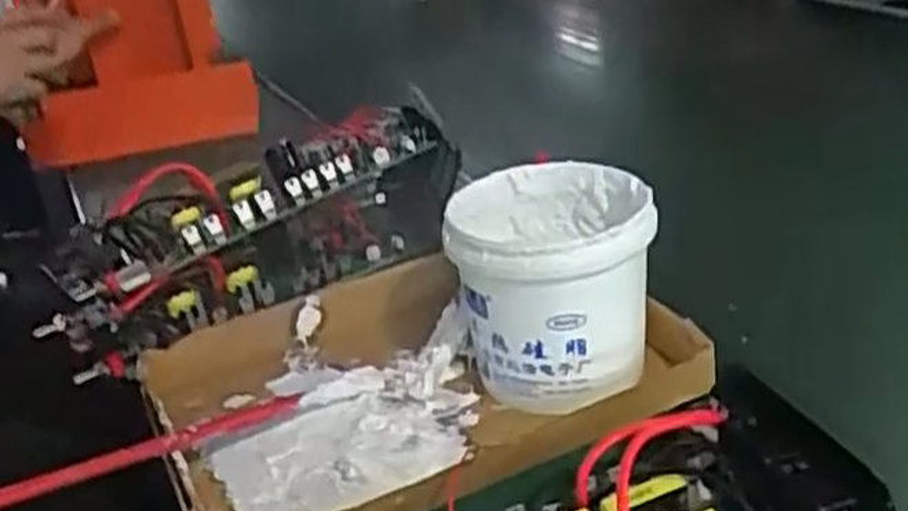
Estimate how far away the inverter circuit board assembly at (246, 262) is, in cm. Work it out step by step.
Edges: (32, 331), (458, 152)
Actual size ≈ 36.1 cm
Size in the image = √((458 − 32)² + (331 − 152)²) = 462 px
Focal length ≈ 1000 px
Distance from the camera = focal length × actual size / size in the image = 1000 × 36.1 / 462 = 78.1 cm
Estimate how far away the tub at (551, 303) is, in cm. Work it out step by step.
Edges: (549, 161), (549, 415)
Actual size ≈ 16.0 cm
Size in the image = 415 − 161 = 254 px
Distance from the camera = focal length × actual size / size in the image = 1000 × 16.0 / 254 = 63.0 cm
